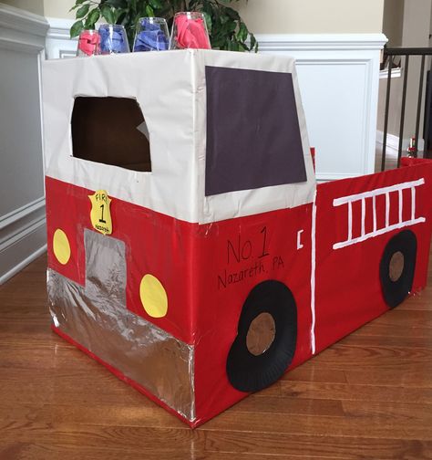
**Question:** How far apart are the yellow fire badge sticker @ 101,212 and the black paper plate wheel @ 268,329 in real space, point to point?
(a) 1.82 meters (b) 1.14 meters (c) 0.71 meters (d) 0.44 meters
**Answer:** d

**Question:** Please report the distance between the lens and the clear plastic cup @ 190,31.
(a) 3.56 meters (b) 0.84 meters (c) 0.41 meters (d) 1.73 meters
**Answer:** d

**Question:** Tell me: the foil patch on side or the surface at 189,209, which is nearer the camera?
(a) the foil patch on side (b) the surface at 189,209
**Answer:** b

**Question:** Let me know the depth of the yellow fire badge sticker.
(a) 3.55 meters (b) 1.79 meters (c) 7.03 meters (d) 13.93 meters
**Answer:** b

**Question:** How much distance separates the camera from the surface at 105,359?
(a) 0.46 meters (b) 1.89 meters (c) 0.93 meters (d) 3.83 meters
**Answer:** b

**Question:** Taking 4 meters as the threshold, is the black paper plate wheel @ 268,329 beyond it from the camera?
(a) Yes (b) No
**Answer:** b

**Question:** Of the white paper ladder and the surface at 157,285, which one is farther from the camera?
(a) the white paper ladder (b) the surface at 157,285
**Answer:** a

